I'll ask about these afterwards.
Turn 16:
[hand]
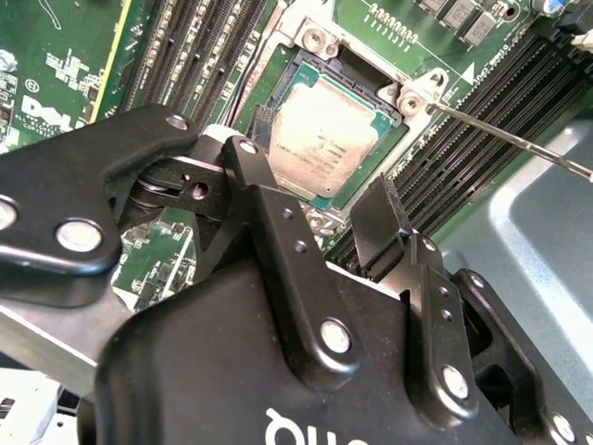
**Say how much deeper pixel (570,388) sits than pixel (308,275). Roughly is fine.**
about 0.05 m

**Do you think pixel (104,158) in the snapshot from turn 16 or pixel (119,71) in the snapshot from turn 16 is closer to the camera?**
pixel (104,158) in the snapshot from turn 16

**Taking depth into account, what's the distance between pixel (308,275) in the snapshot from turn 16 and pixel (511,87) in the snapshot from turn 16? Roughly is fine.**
about 0.13 m

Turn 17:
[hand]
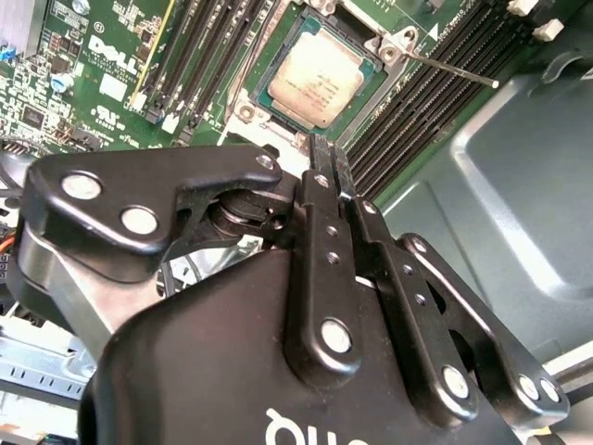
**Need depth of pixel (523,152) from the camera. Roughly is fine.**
about 0.19 m

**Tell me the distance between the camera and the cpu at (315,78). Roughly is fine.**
about 0.20 m

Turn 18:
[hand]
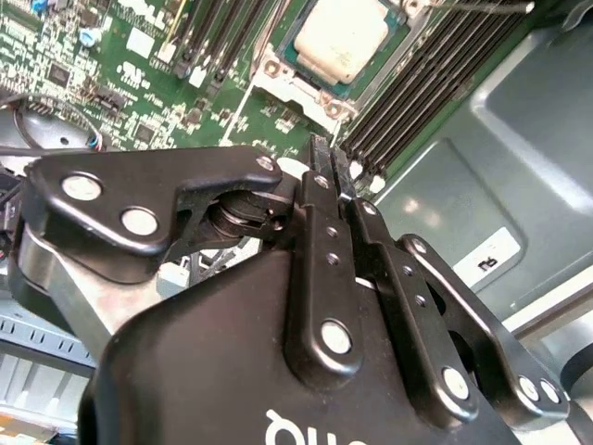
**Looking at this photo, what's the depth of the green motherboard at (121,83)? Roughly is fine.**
about 0.23 m

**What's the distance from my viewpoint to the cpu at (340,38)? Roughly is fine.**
about 0.21 m

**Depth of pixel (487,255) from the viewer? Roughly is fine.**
about 0.17 m

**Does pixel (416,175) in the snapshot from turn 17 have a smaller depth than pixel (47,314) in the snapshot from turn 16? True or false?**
false

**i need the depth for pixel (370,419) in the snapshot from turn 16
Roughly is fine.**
about 0.06 m

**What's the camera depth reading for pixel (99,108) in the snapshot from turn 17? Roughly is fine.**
about 0.22 m

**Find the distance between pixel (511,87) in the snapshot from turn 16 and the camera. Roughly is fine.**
about 0.15 m

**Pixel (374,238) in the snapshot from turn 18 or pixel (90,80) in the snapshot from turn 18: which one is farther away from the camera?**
pixel (90,80) in the snapshot from turn 18

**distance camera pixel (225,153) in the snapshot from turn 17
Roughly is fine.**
about 0.11 m

